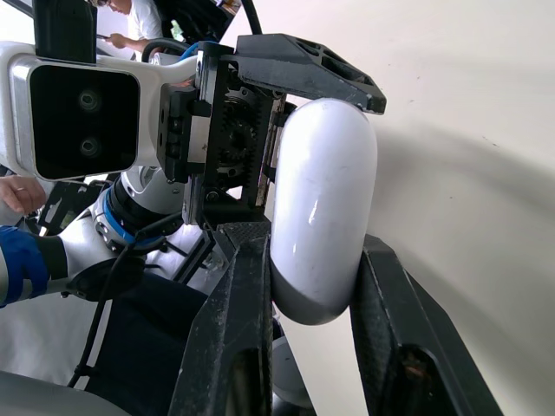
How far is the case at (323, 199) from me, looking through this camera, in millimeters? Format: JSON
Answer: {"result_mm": 67}
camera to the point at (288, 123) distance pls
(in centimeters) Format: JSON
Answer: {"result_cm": 7.4}
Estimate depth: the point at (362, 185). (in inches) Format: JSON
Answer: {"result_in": 2.7}
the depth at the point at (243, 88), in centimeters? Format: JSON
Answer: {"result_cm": 13.9}
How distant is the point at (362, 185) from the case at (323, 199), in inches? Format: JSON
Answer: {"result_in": 0.4}
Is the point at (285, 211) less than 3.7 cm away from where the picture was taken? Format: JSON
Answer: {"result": false}
